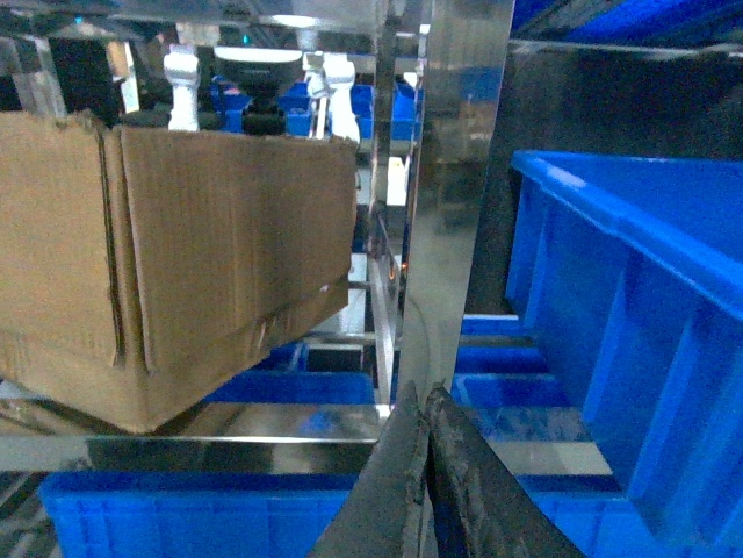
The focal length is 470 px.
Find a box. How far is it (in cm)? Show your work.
Position in the image: (174, 262)
Endpoints: (178, 130), (178, 414)
Size in the image = 414 - 130 = 284 px
Real size ≈ 19.4 cm
Depth = focal length · real size / size in the image = 470 · 19.4 / 284 = 32.1 cm
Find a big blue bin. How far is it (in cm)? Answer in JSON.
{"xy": [633, 336], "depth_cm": 29.7}
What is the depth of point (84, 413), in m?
0.348
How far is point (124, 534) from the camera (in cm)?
55.6
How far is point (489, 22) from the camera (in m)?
0.220
